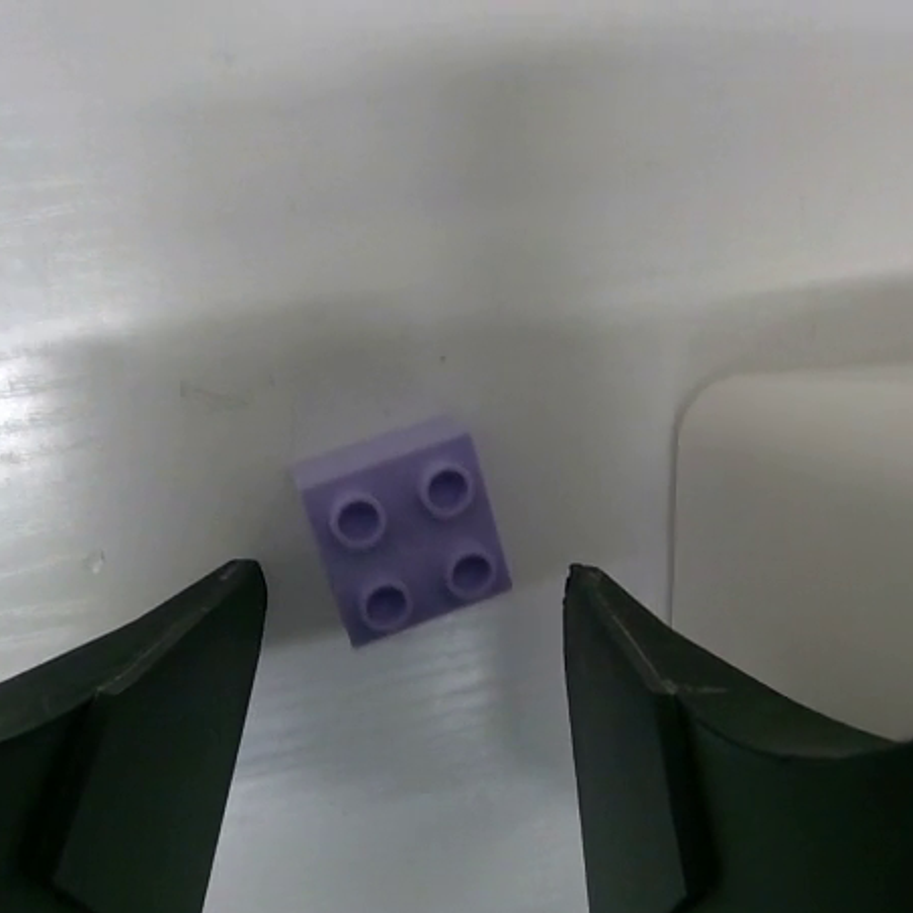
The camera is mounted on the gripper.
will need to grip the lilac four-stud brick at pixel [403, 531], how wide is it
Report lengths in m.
Approximately 0.030m

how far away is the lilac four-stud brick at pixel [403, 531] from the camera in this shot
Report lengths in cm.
Approximately 13.6cm

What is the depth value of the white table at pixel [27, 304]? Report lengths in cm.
Approximately 13.3cm

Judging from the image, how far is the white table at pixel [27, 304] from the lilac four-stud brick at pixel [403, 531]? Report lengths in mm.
Approximately 74mm

